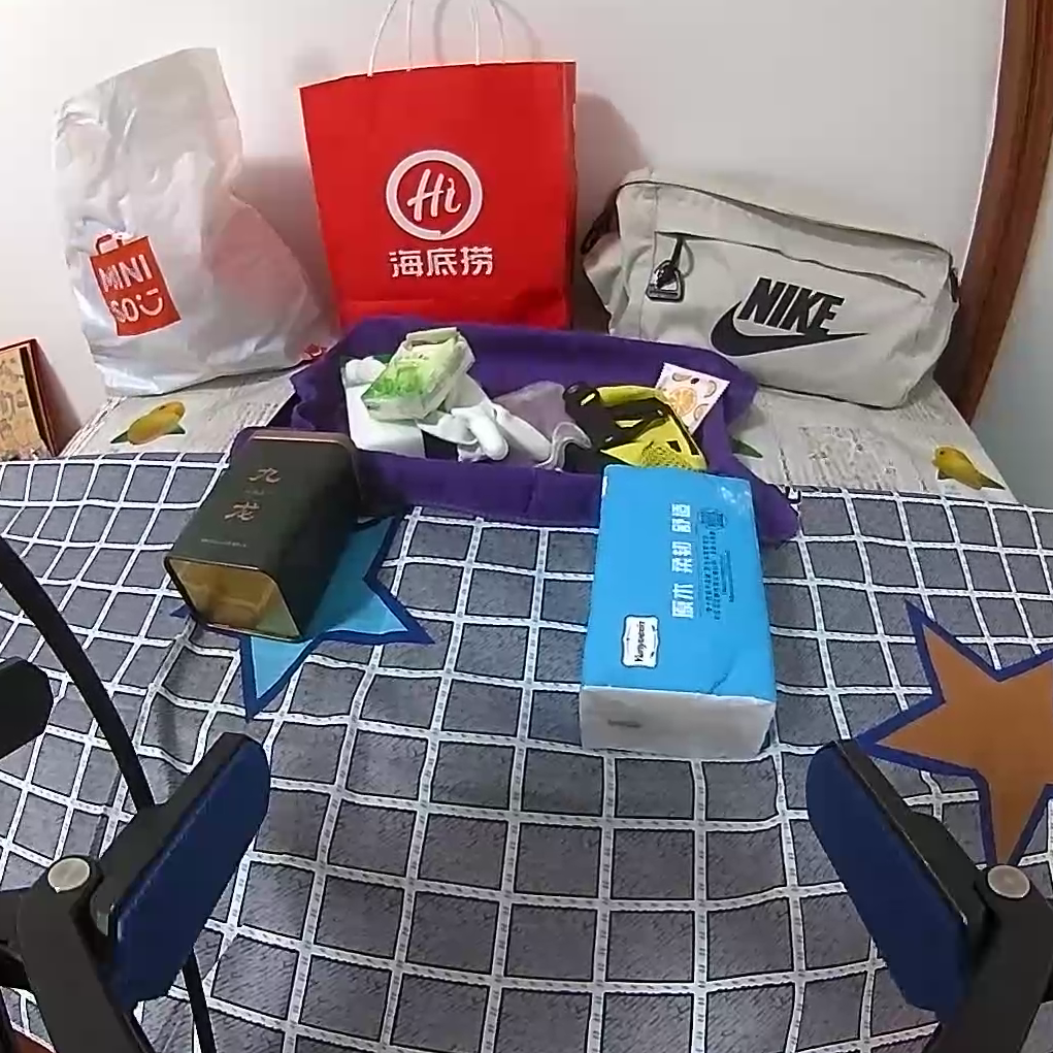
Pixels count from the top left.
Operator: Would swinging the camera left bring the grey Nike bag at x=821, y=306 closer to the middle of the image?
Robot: no
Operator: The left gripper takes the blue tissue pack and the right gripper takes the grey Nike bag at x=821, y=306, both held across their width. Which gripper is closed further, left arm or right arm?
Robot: left arm
